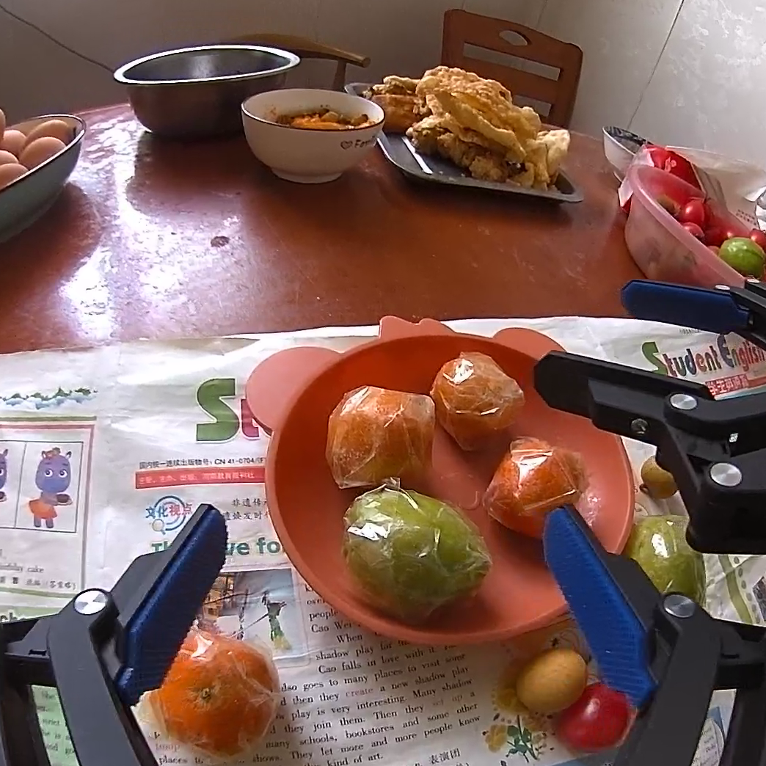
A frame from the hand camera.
Hey, how wide's the green fruit at pixel column 414, row 554 in inches? Leave out the unit.
=> 1.6
Estimate the true distance between the red tomato at pixel column 597, row 720 and the green fruit at pixel column 414, row 554. (in inches) Leave out the unit.
=> 3.9
